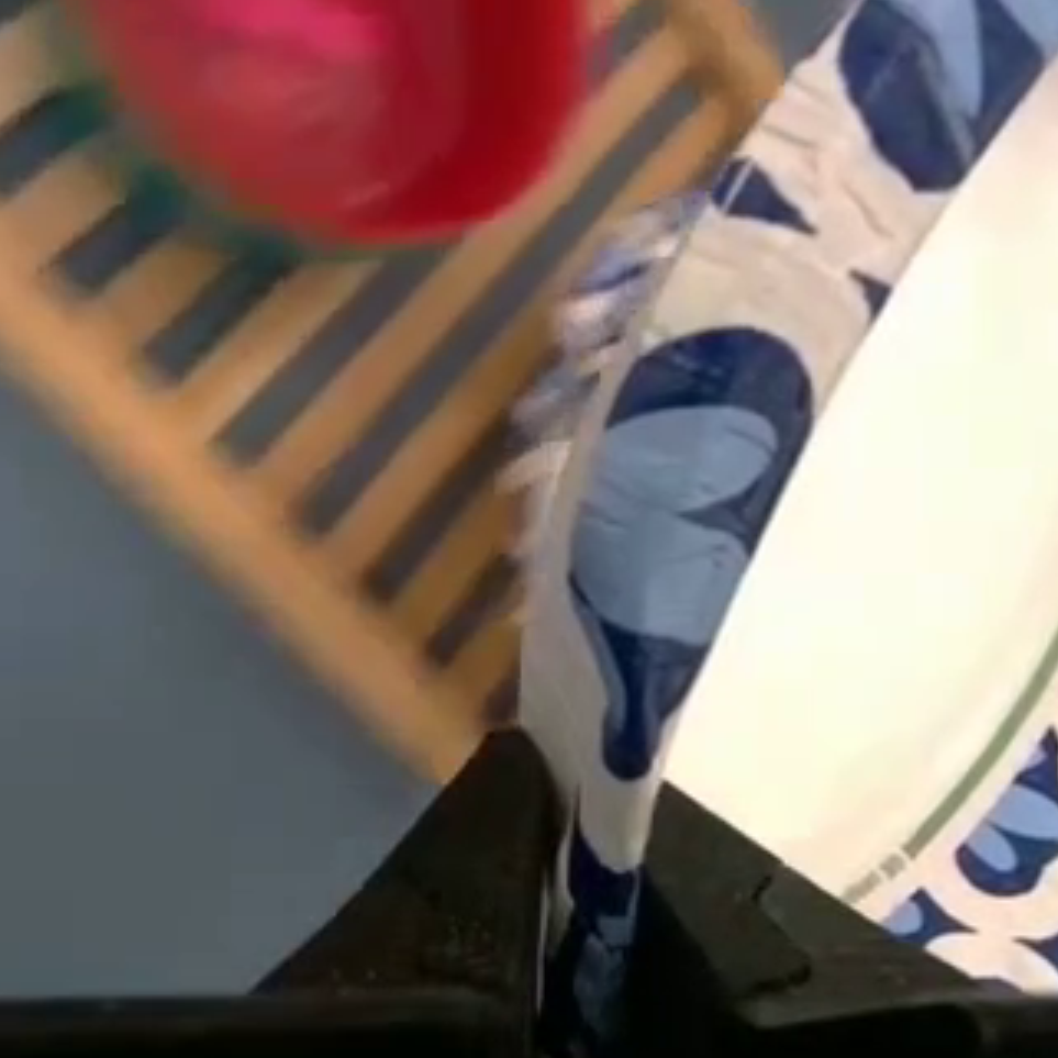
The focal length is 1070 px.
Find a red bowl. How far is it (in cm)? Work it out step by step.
Location: (357, 110)
Endpoints: (133, 120), (568, 120)
Span in pixels = 568 - 133 = 435 px
Actual span ≈ 9.4 cm
Distance = focal length · actual span / span in pixels = 1070 · 9.4 / 435 = 23.1 cm
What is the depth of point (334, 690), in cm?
27.8
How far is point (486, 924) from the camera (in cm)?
6.6
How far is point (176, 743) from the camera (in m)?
0.256
